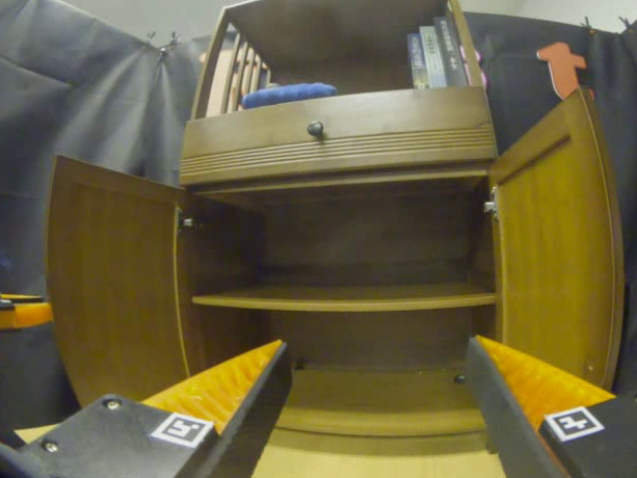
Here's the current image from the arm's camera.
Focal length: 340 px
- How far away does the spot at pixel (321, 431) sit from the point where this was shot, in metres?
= 0.585
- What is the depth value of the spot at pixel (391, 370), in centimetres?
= 87.8
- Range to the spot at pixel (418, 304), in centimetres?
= 53.0
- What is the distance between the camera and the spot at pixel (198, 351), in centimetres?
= 61.7
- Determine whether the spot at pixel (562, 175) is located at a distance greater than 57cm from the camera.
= No.
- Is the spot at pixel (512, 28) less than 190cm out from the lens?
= Yes.
